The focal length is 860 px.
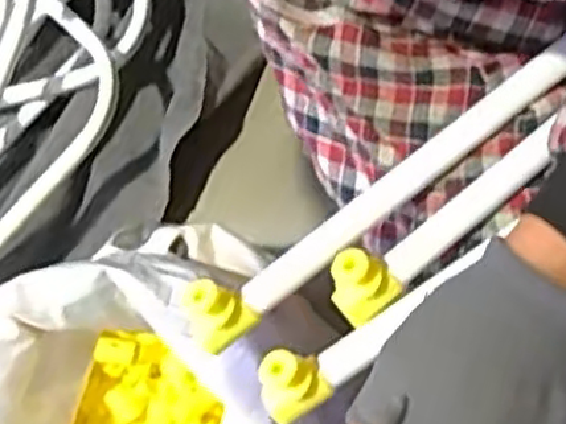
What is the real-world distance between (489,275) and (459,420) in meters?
0.058

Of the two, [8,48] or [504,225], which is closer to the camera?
[504,225]

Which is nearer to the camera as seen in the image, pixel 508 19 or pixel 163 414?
pixel 508 19

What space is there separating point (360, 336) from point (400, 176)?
0.077 meters

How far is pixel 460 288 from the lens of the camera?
1.135ft

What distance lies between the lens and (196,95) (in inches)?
32.79

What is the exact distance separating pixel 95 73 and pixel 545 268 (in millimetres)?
580

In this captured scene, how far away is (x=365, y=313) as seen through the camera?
0.386 m

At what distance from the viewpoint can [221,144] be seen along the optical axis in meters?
0.869

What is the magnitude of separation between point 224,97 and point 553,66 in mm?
482

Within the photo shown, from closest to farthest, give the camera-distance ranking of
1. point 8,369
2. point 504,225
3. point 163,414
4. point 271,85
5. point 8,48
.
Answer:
point 504,225 < point 8,369 < point 163,414 < point 8,48 < point 271,85

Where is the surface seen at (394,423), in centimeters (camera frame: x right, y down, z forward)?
(4.6, 8.7, 35.6)

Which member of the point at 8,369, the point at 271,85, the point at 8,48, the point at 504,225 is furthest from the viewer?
the point at 271,85

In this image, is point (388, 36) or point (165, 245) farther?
point (165, 245)

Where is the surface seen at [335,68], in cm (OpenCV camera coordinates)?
(2.6, -7.1, 42.5)

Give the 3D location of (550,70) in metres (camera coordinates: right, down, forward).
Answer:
(0.128, -0.068, 0.400)

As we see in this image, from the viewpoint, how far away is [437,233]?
39.3 cm

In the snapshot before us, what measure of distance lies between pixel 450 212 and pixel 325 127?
104 millimetres

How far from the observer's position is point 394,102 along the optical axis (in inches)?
16.73

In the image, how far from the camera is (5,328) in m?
0.621

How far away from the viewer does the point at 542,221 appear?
0.334 metres

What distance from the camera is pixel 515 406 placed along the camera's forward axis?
1.082 ft

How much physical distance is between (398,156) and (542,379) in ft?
0.450
